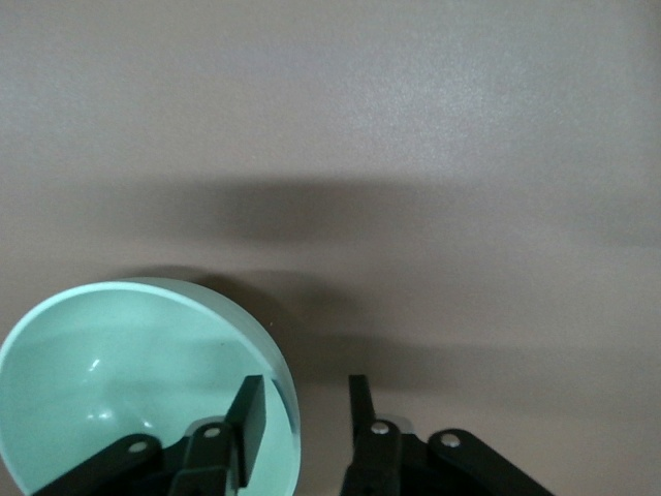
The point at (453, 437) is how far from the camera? 108 mm
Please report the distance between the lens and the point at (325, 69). 177 mm
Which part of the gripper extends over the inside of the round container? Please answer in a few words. The left black finger
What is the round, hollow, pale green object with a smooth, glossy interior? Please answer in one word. Bowl
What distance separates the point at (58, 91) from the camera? 191 mm
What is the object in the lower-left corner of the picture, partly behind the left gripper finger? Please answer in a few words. A mint green bowl
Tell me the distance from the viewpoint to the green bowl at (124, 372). 213 mm
